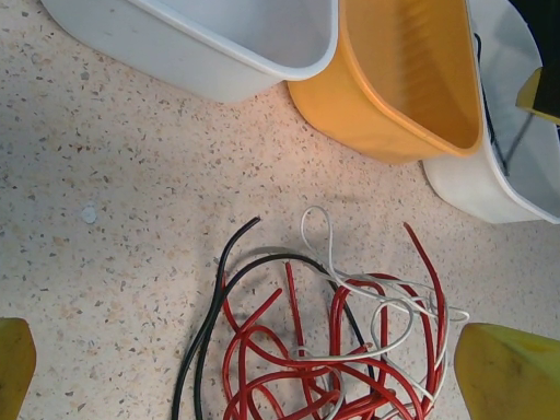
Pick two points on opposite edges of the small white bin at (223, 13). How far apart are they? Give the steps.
True size ≈ 15.1 cm
Edges: (51, 14), (336, 14)
Size in the image = 336 - 51 = 285 px
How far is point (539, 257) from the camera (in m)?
0.492
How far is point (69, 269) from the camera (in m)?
0.187
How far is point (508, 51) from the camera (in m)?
0.482
